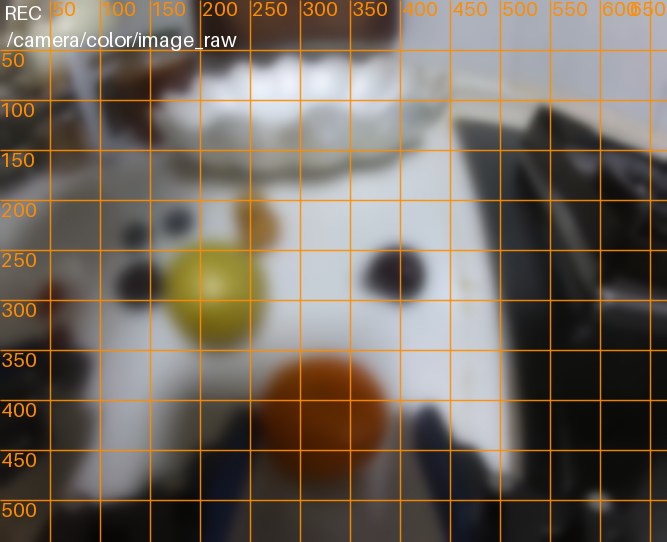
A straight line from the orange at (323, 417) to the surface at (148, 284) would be 13.0 centimetres long.
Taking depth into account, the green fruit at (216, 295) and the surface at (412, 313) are 9.4 centimetres apart.
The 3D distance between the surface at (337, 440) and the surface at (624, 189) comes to 25.1 centimetres.
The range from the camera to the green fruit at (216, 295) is 13.8 centimetres.
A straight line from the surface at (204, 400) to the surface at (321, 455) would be 7.0 centimetres long.
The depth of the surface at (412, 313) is 17.4 centimetres.
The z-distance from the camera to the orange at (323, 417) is 10.0 centimetres.
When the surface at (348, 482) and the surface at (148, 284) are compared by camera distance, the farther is the surface at (148, 284).
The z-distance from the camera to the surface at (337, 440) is 9.7 centimetres.
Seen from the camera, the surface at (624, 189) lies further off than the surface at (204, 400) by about 4.4 centimetres.
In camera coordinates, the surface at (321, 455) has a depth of 9.7 centimetres.
